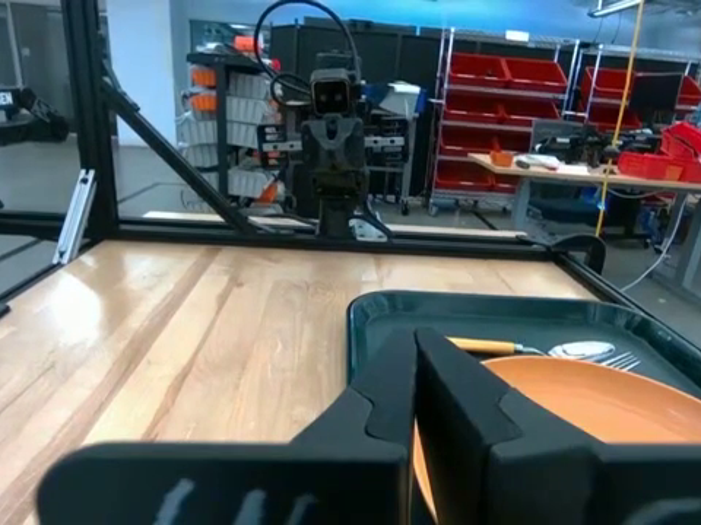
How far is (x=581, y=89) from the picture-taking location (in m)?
4.874

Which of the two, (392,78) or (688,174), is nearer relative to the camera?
(688,174)

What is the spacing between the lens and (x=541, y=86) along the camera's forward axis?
4720 millimetres

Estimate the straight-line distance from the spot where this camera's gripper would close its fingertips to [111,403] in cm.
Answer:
34.4

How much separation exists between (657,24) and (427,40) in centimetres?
253.0

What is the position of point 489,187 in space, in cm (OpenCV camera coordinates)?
(146.6, -79.0, 493.4)

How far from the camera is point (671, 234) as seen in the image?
11.546ft

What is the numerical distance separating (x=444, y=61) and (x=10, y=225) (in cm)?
471.4

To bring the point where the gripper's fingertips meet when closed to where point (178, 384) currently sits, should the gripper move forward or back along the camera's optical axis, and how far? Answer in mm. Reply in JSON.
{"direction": "forward", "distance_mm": 295}

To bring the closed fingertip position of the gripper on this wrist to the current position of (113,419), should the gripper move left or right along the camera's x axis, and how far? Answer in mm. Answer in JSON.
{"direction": "left", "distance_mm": 192}

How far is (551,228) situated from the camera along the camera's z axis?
348.7 centimetres

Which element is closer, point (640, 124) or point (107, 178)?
point (107, 178)

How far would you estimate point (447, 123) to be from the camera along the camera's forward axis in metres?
4.769

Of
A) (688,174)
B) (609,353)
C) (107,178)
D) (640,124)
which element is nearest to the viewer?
(609,353)

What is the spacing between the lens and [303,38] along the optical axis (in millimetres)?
4746

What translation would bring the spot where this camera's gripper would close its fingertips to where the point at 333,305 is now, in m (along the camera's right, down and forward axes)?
(-0.034, 0.033, 0.467)

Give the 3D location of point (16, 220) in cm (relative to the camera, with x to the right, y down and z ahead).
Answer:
(-52.5, -6.5, 75.3)

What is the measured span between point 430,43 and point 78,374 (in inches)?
198.12

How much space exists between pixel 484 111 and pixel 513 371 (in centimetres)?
486.5

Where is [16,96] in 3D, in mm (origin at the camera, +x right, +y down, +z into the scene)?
(-532, -264, 764)

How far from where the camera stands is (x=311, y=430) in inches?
2.44

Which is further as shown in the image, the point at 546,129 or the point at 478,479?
the point at 546,129

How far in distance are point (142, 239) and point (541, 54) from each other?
513.6 cm

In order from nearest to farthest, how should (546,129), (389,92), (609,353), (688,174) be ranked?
(609,353)
(688,174)
(546,129)
(389,92)

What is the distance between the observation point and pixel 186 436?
342 millimetres

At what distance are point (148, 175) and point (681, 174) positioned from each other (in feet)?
14.904

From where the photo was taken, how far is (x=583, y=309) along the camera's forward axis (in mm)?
565
